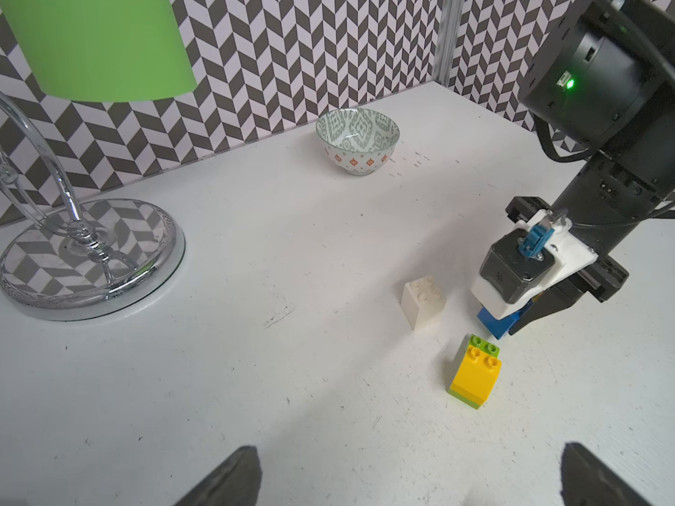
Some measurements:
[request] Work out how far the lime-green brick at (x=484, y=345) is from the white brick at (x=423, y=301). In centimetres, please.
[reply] It comes to 6.5 centimetres.
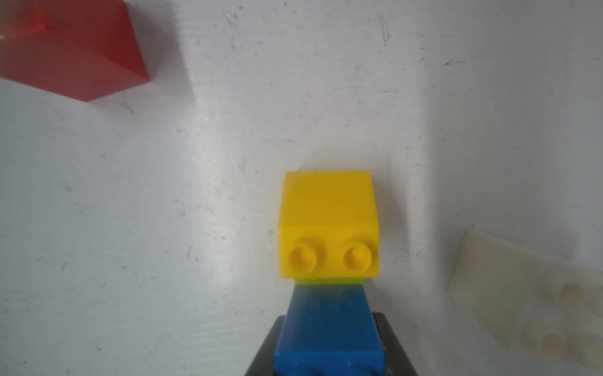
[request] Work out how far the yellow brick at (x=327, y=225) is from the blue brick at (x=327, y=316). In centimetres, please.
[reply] It comes to 2.9 centimetres.
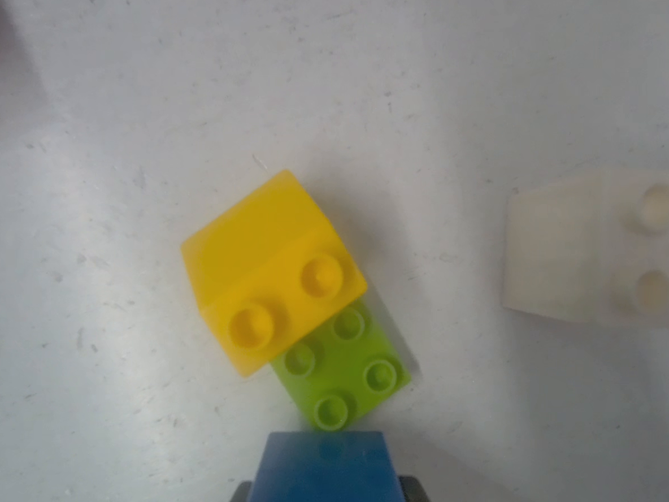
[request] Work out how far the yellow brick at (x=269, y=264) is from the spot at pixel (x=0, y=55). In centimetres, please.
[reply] It comes to 9.2 centimetres.
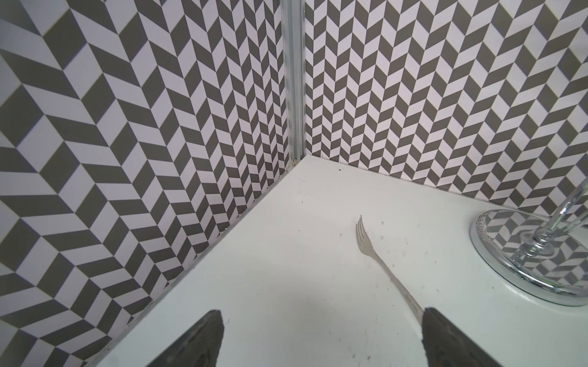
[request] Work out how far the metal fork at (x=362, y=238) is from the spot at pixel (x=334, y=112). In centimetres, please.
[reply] It comes to 27.4 centimetres.
